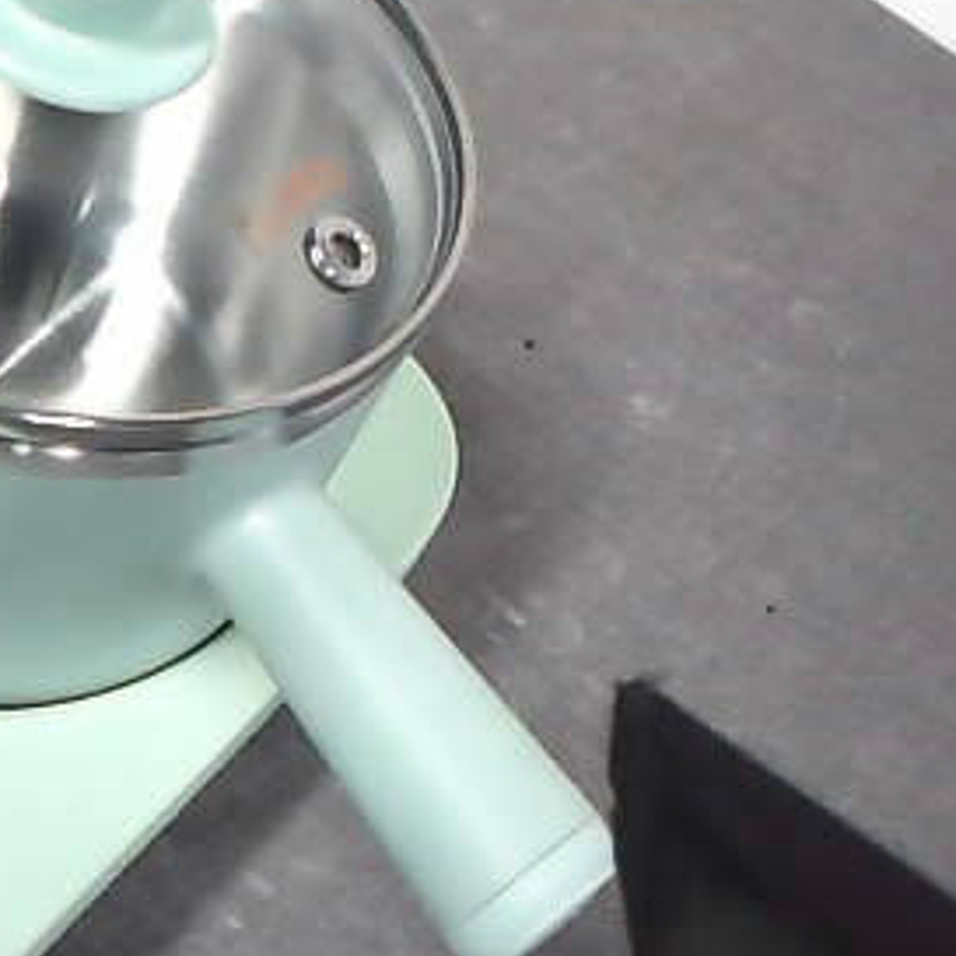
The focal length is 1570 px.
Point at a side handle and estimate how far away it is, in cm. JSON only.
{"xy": [407, 712], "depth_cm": 25.1}
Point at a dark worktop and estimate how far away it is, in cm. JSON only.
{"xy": [933, 369], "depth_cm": 53.2}
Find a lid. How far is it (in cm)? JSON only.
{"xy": [33, 106], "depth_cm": 26.3}
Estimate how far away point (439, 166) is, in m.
0.294
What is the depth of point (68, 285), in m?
0.263
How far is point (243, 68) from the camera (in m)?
0.289
